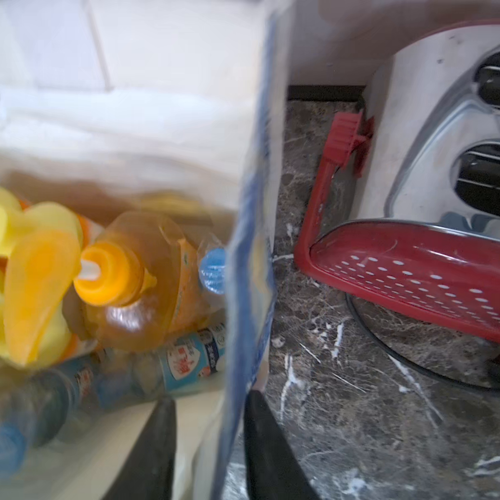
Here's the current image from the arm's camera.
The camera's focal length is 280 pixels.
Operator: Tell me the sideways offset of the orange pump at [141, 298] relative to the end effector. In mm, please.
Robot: 46 millimetres left.
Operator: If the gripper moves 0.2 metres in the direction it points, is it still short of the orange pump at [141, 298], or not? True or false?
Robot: False.
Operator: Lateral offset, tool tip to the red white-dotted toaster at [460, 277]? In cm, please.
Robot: 15.8 centimetres right.
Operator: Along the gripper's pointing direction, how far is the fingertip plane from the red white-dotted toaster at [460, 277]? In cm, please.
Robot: Approximately 8.9 centimetres.
